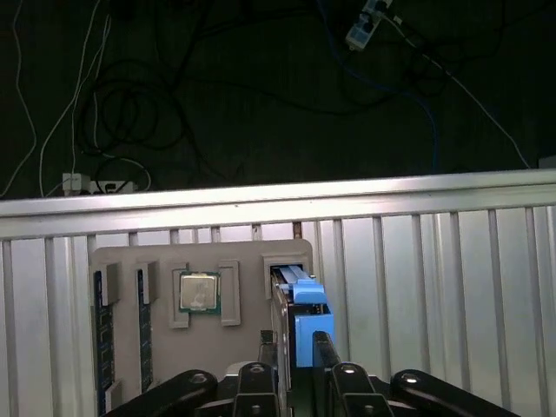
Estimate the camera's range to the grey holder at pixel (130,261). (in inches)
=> The camera is 12.7in from the grey holder at pixel (130,261).
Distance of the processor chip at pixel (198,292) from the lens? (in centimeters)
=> 31.2cm, roughly.
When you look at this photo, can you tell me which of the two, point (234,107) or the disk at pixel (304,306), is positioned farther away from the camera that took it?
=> Point (234,107) is further.
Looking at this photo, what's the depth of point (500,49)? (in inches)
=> Maybe 47.9in.
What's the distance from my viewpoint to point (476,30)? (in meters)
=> I'd estimate 1.212m.
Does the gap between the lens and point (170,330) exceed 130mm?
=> Yes.
